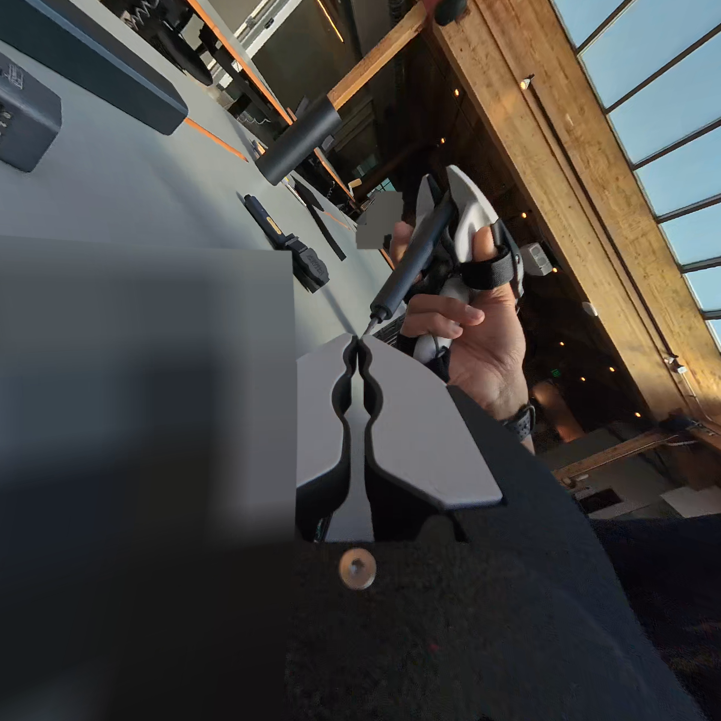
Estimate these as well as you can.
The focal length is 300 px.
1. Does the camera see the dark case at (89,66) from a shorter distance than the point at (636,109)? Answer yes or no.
Yes.
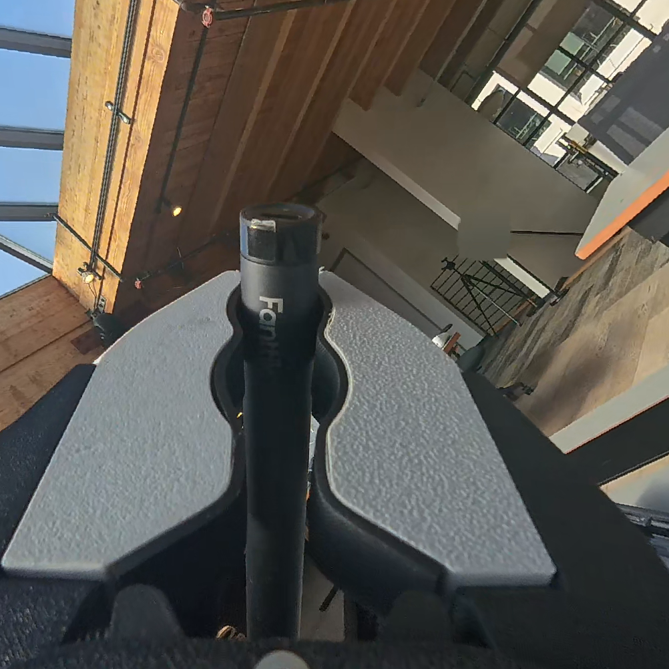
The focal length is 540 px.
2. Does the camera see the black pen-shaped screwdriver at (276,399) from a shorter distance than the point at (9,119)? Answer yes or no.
Yes.
